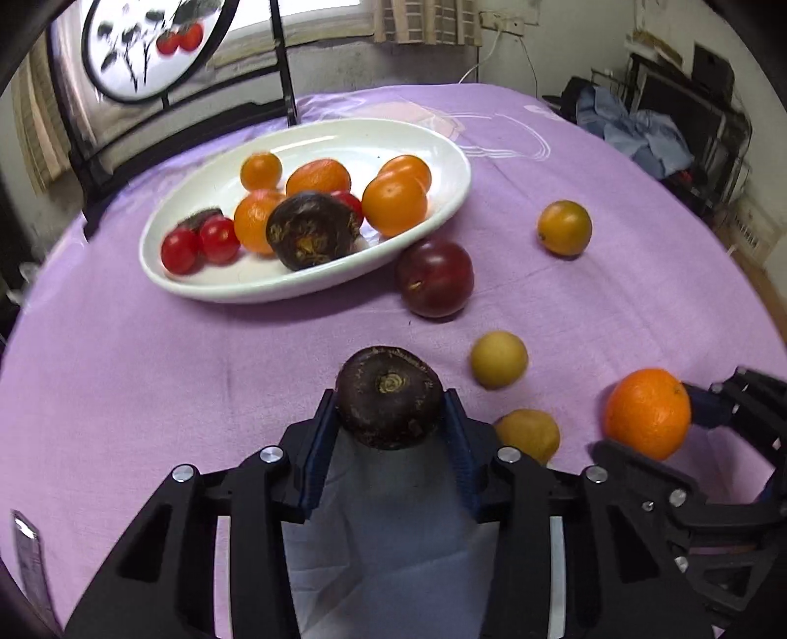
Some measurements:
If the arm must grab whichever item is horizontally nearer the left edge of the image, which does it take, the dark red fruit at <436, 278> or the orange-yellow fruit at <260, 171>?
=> The orange-yellow fruit
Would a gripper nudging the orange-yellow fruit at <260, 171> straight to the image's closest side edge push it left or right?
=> Left
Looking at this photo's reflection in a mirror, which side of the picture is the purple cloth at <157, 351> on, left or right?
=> Right
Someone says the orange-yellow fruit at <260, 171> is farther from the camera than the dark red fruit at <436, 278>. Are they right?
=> Yes
